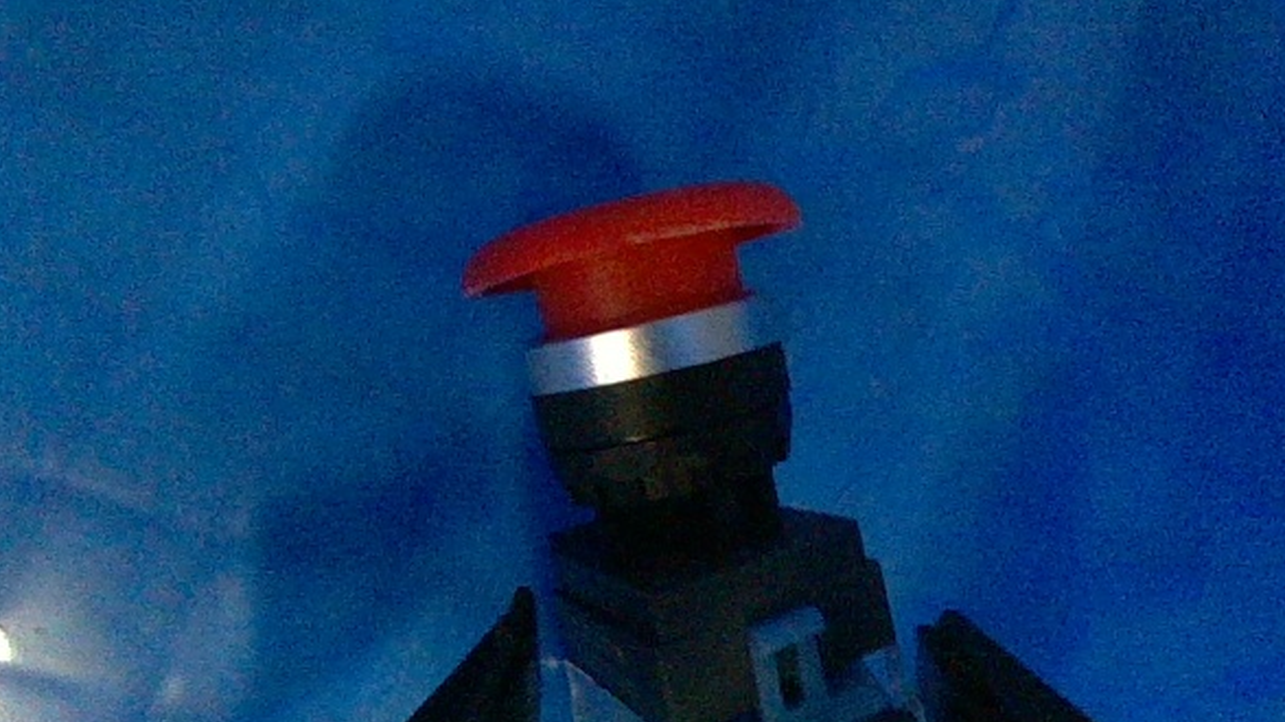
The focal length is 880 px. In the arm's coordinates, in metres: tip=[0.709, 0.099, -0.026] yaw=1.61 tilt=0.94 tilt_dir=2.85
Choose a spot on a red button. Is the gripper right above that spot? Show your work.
Red button: at (635, 261)
Where the gripper would land: (723, 639)
Offset right in the picture ~ -0.019 m
Offset up in the picture ~ 0.036 m
Picture right, in the arm's axes = (cos(yaw), sin(yaw)) = (cos(1.61), sin(1.61)) = (-0.039, 0.999)
Picture up, in the arm's axes = (-sin(yaw), cos(yaw)) = (-0.999, -0.039)
Move = offset right * picture right + offset up * picture up = -0.019 * (-0.039, 0.999) + 0.036 * (-0.999, -0.039) = (-0.035, -0.020) m
Goal = tip + move = (0.709, 0.099) + (-0.035, -0.020) = (0.674, 0.079) m
Length of the move = sqrt((-0.035)**2 + (-0.020)**2) = 0.040 m
Lined up (within 0.02 m)? 0.040 >= 0.02, so no
